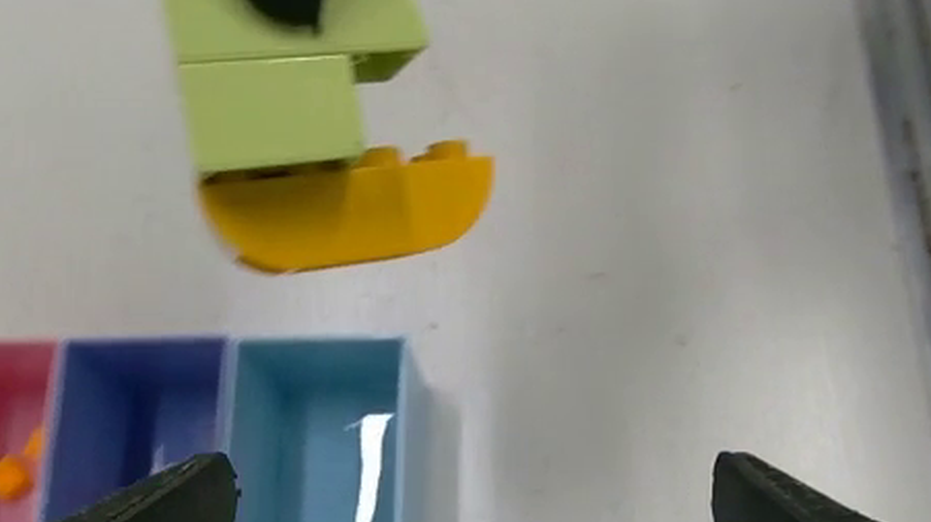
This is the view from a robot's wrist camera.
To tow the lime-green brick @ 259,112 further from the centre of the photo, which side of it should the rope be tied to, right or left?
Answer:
left
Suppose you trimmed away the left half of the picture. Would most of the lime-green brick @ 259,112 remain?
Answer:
no
